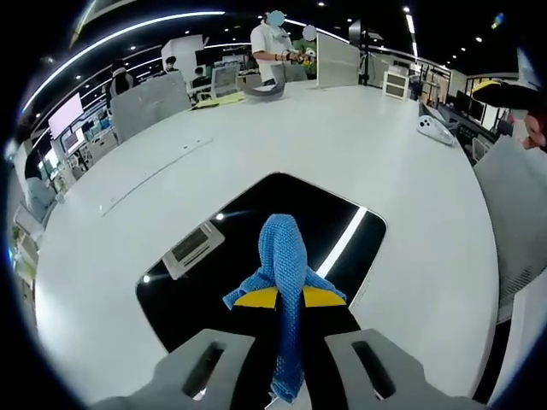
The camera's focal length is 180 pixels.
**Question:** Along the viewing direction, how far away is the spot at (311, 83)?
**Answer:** 1.104 meters

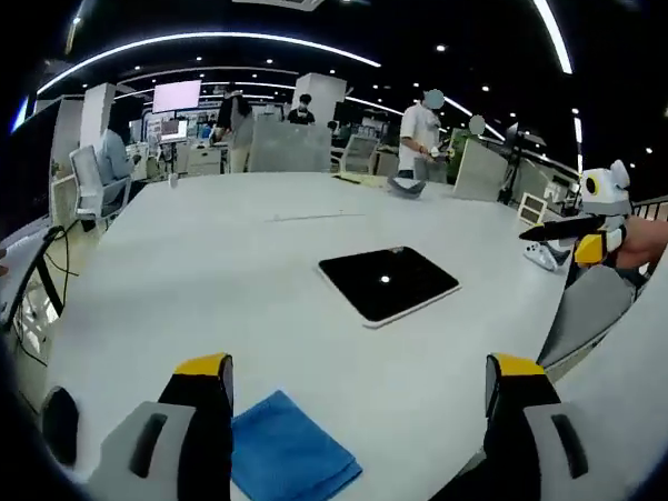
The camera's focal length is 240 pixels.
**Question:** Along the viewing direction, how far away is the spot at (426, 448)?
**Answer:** 0.150 meters

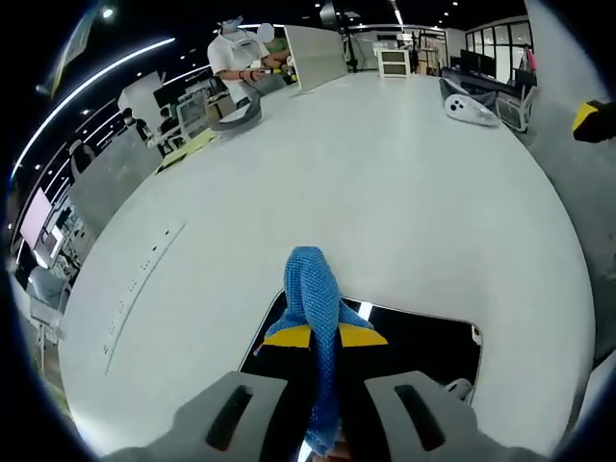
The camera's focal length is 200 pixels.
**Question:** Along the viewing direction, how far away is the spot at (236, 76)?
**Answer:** 0.933 meters

